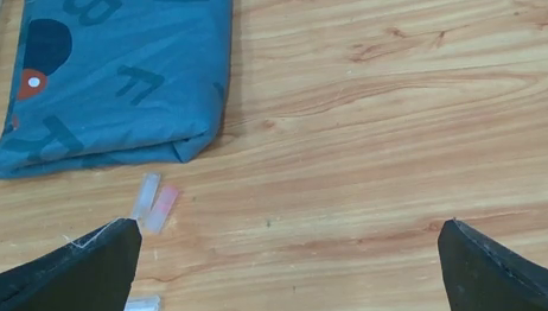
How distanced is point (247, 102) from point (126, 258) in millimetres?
315

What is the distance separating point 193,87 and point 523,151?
260mm

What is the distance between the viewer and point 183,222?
1.342 ft

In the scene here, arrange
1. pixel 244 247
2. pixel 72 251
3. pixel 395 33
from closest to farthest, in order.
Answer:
pixel 72 251 → pixel 244 247 → pixel 395 33

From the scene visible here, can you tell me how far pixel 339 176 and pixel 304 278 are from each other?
0.277ft

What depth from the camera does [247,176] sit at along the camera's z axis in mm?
416

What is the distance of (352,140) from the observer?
0.410 metres

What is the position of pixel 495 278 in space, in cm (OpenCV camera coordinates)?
(4.5, 2.5, 10.1)

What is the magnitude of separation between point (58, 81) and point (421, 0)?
33.5 centimetres

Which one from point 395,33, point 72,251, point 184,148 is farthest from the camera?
point 395,33

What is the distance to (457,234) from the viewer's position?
0.422ft

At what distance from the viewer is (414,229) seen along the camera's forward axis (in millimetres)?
367

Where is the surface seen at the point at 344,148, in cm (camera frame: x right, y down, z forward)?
(5.7, -0.5, 40.9)

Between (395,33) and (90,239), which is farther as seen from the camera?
(395,33)

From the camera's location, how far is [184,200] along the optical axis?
418mm

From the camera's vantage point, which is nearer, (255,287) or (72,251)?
(72,251)

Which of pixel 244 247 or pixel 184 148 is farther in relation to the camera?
pixel 184 148

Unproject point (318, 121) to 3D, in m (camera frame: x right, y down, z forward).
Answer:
(0.038, -0.028, 0.425)

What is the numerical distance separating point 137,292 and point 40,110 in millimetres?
176

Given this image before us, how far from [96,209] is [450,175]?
286 millimetres

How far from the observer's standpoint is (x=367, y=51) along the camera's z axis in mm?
447

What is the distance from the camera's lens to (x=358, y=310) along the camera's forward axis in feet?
1.147

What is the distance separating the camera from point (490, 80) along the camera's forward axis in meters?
0.409
